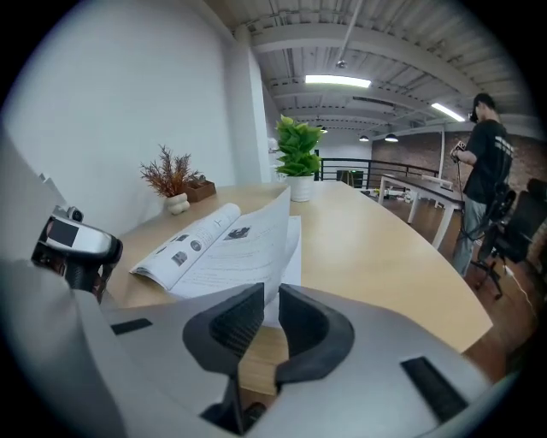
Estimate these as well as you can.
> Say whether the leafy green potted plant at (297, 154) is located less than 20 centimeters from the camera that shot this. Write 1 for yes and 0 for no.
0
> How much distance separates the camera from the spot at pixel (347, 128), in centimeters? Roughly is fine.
It's 400 centimeters away.
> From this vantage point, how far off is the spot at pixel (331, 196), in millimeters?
Close to 507 millimeters.
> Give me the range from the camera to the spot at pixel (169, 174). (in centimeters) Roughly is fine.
About 43 centimeters from the camera.
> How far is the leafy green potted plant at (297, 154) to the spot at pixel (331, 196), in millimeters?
My estimate is 231 millimeters.
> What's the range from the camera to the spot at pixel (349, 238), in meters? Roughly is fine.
Somewhere near 0.24 meters.
